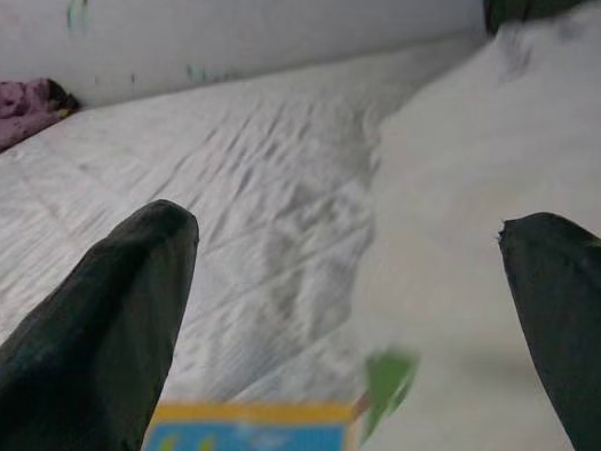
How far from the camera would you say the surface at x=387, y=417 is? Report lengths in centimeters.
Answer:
Approx. 19.5 cm
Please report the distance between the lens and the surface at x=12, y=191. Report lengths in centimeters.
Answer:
Approx. 93.2 cm
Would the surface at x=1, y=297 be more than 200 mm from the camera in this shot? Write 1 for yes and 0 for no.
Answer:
1
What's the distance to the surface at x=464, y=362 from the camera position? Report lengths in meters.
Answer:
Approx. 0.173 m
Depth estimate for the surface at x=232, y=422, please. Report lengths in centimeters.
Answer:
Approx. 33.4 cm
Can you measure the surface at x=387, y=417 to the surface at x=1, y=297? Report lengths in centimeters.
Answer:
Approx. 53.6 cm
